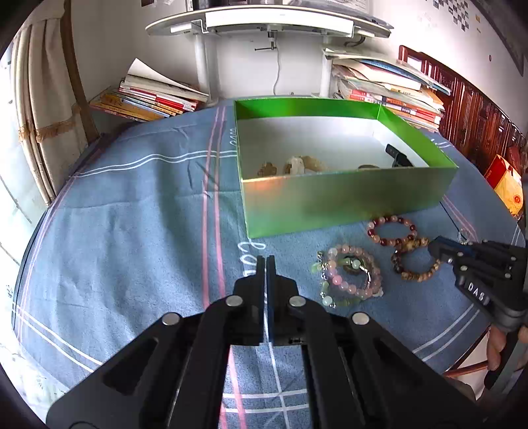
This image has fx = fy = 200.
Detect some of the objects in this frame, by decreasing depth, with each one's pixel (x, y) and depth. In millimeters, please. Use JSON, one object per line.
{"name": "book", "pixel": [146, 102], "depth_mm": 382}
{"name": "book", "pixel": [108, 98], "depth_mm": 346}
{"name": "book", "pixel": [150, 85], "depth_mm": 332}
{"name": "book", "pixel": [372, 73], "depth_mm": 311}
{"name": "book", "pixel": [360, 52], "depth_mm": 302}
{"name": "green box", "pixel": [379, 164], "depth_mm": 281}
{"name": "black plastic object", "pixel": [400, 159], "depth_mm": 269}
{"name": "red bead bracelet", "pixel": [372, 224], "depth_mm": 199}
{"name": "brown wooden bead bracelet", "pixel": [398, 266], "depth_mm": 161}

